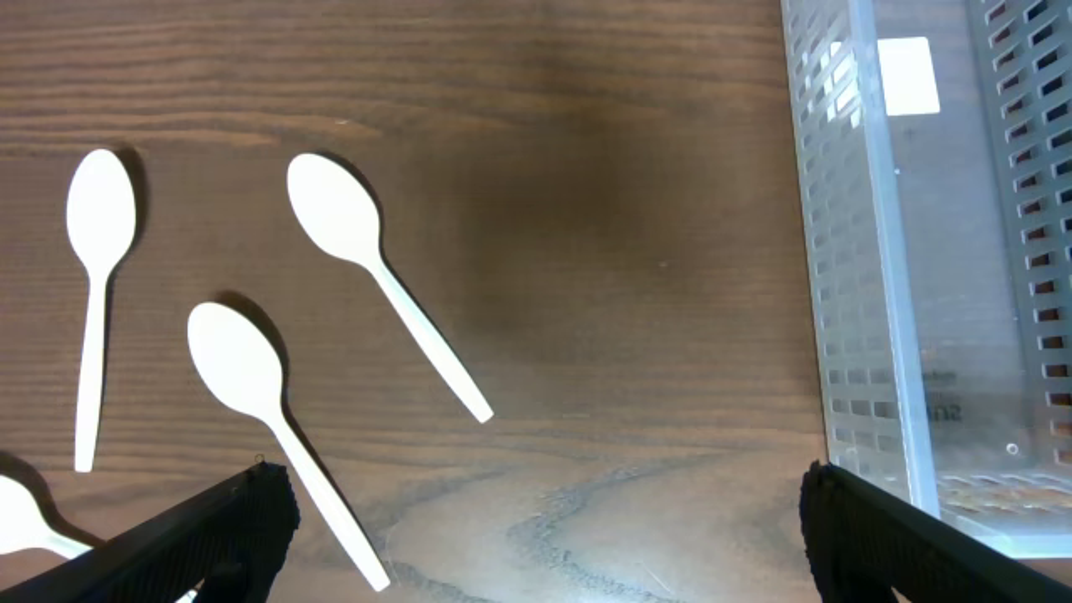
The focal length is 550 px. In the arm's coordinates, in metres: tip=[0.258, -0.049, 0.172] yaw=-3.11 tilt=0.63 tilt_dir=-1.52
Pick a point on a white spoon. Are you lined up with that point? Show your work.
White spoon: pixel (332, 203)
Spot straight below the gripper: (542, 430)
Gap right in the picture ≈ -0.115 m
Gap up in the picture ≈ 0.119 m
Picture right, in the arm's axes = (cos(yaw), sin(yaw)) = (cos(-3.11), sin(-3.11)) = (-1.000, -0.032)
Picture up, in the arm's axes = (-sin(yaw), cos(yaw)) = (0.032, -1.000)
Move = gap right × picture right + gap up × picture up = -0.115 × (-1.000, -0.032) + 0.119 × (0.032, -1.000) = (0.119, -0.115) m
New position = tip + move = (0.258, -0.049) + (0.119, -0.115) = (0.377, -0.164) m
Distance to move = √(0.119² + (-0.115)²) = 0.165 m
Lined up (within 0.02 m)? 0.165 ≥ 0.02, so no
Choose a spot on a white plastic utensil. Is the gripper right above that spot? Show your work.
White plastic utensil: pixel (103, 215)
Spot straight below the gripper: (542, 430)
Gap right in the picture ≈ -0.243 m
Gap up in the picture ≈ 0.112 m
Picture right, in the arm's axes = (cos(yaw), sin(yaw)) = (cos(-3.11), sin(-3.11)) = (-1.000, -0.032)
Picture up, in the arm's axes = (-sin(yaw), cos(yaw)) = (0.032, -1.000)
Move = gap right × picture right + gap up × picture up = -0.243 × (-1.000, -0.032) + 0.112 × (0.032, -1.000) = (0.247, -0.104) m
New position = tip + move = (0.258, -0.049) + (0.247, -0.104) = (0.505, -0.153) m
Distance to move = √(0.247² + (-0.104)²) = 0.268 m
Lined up (within 0.02 m)? 0.268 ≥ 0.02, so no
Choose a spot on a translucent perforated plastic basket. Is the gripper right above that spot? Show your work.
Translucent perforated plastic basket: pixel (932, 77)
Spot straight below the gripper: (542, 430)
Gap right in the picture ≈ 0.212 m
Gap up in the picture ≈ 0.191 m
Picture right, in the arm's axes = (cos(yaw), sin(yaw)) = (cos(-3.11), sin(-3.11)) = (-1.000, -0.032)
Picture up, in the arm's axes = (-sin(yaw), cos(yaw)) = (0.032, -1.000)
Move = gap right × picture right + gap up × picture up = 0.212 × (-1.000, -0.032) + 0.191 × (0.032, -1.000) = (-0.206, -0.198) m
New position = tip + move = (0.258, -0.049) + (-0.206, -0.198) = (0.052, -0.247) m
Distance to move = √((-0.206)² + (-0.198)²) = 0.286 m
Lined up (within 0.02 m)? 0.286 ≥ 0.02, so no
